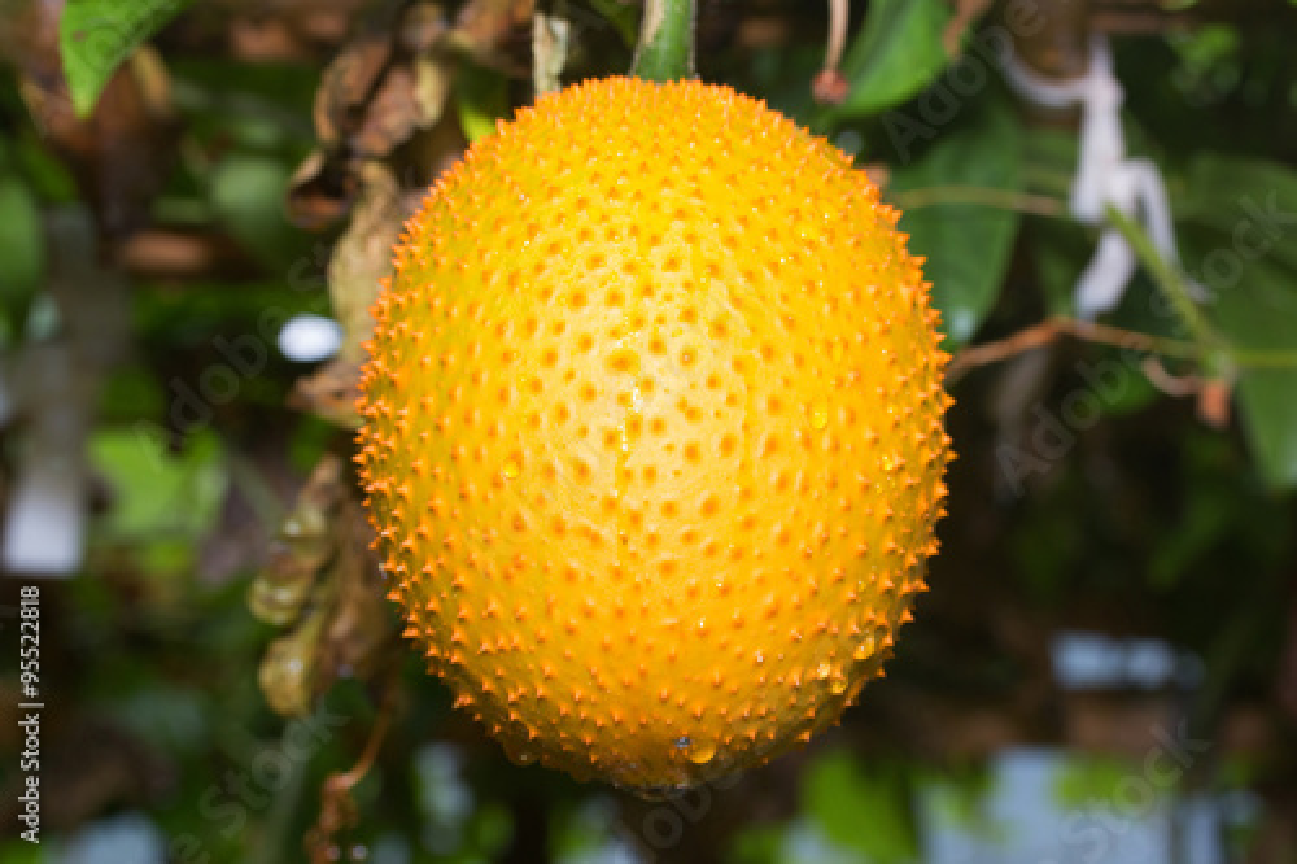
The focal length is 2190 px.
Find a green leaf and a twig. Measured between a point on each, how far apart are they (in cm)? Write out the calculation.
Green leaf: pixel (963, 221), depth ≈ 49.5 cm
Twig: pixel (1070, 330), depth ≈ 49.5 cm
Gap across the image ≈ 3.4 cm
Depth gap = 49.5 - 49.5 = 0.0 cm
Total distance = √(gap across the image² + depth gap²) = √(3.4² + 0.0²) = 3.4 cm
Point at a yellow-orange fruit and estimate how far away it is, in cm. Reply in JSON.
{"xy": [654, 432], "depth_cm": 35.3}
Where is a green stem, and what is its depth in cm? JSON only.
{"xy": [981, 198], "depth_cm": 49.6}
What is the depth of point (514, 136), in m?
0.381
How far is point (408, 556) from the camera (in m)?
0.370
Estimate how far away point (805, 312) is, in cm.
36.1
